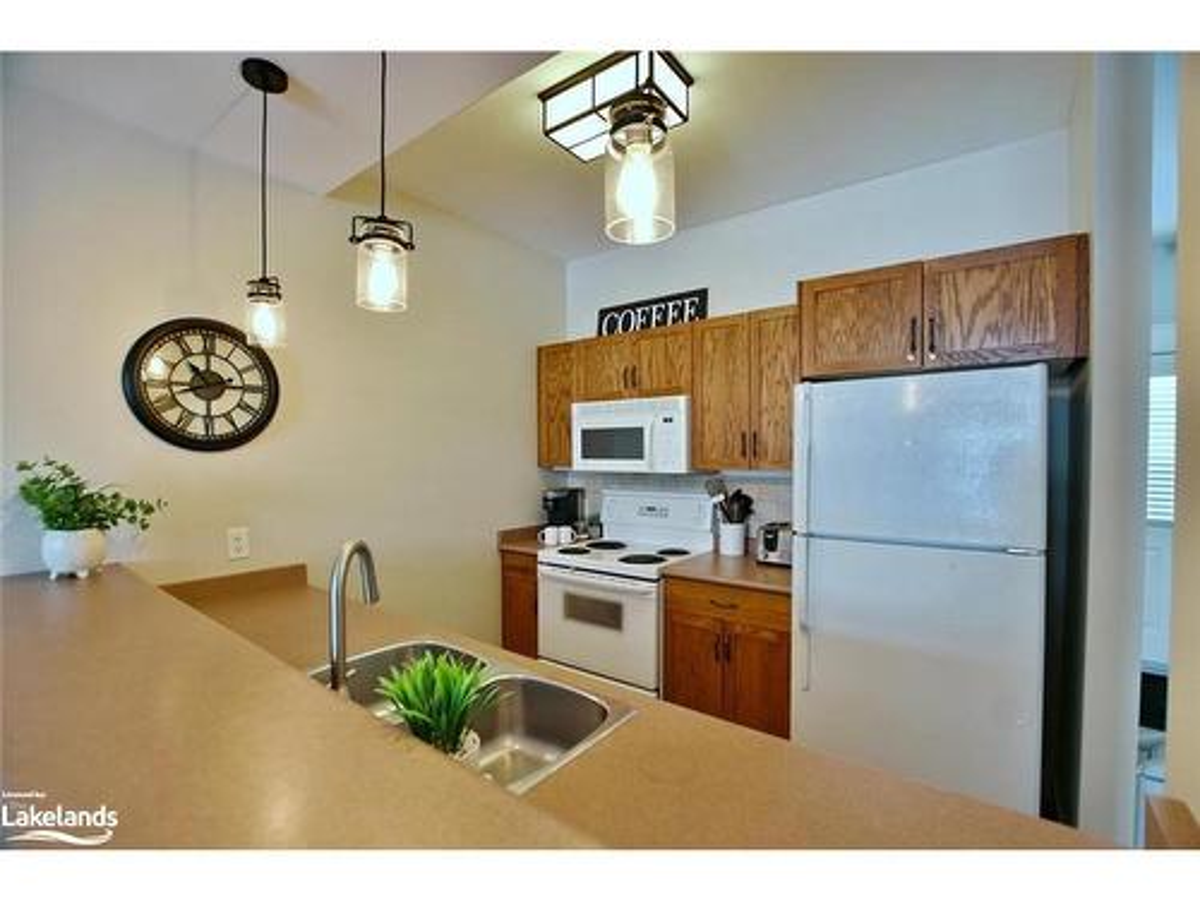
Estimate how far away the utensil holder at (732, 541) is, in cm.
261.6
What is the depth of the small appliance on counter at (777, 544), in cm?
237.9
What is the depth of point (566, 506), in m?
3.107
